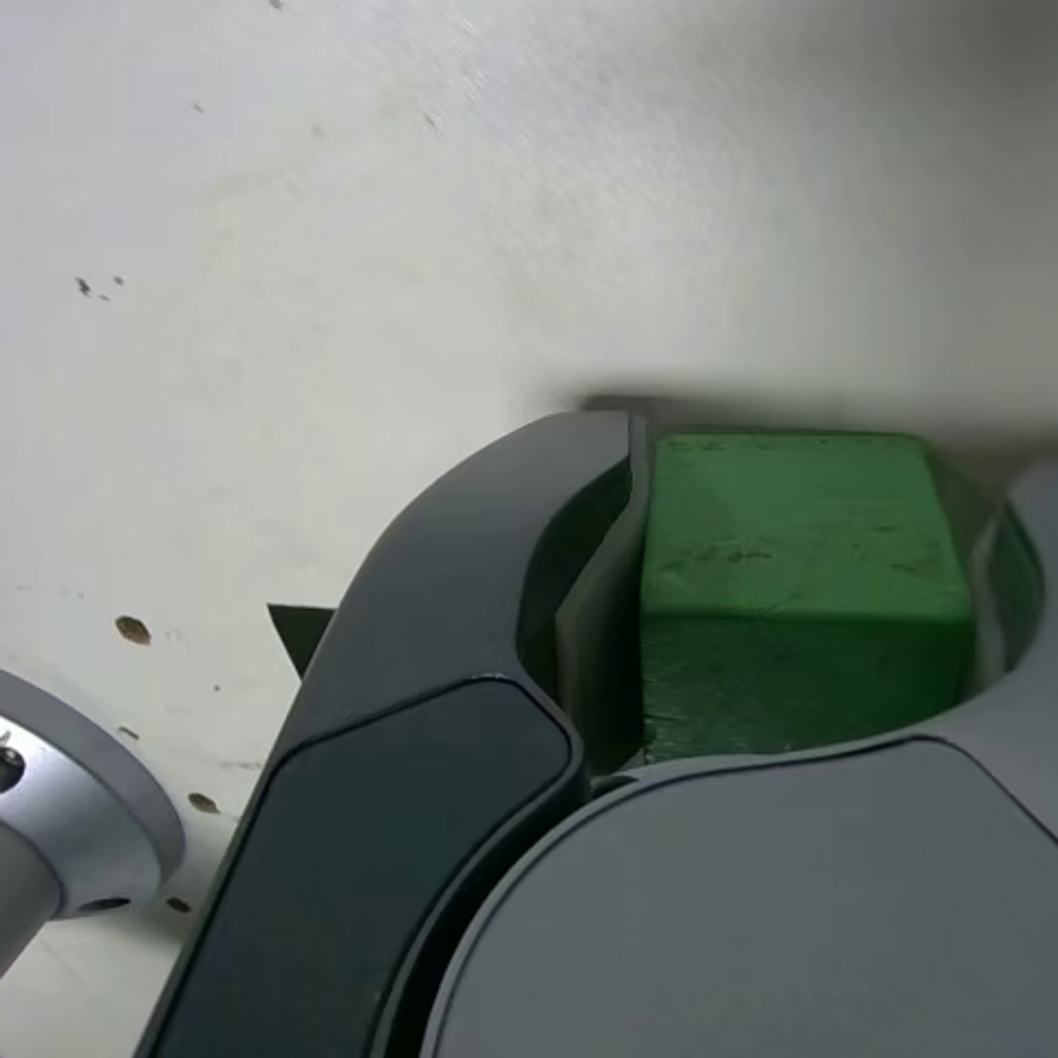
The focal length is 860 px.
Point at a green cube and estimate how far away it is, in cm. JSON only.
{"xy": [803, 587], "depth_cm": 9.9}
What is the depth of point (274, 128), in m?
0.118
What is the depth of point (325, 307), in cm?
13.4
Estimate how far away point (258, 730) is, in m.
0.208
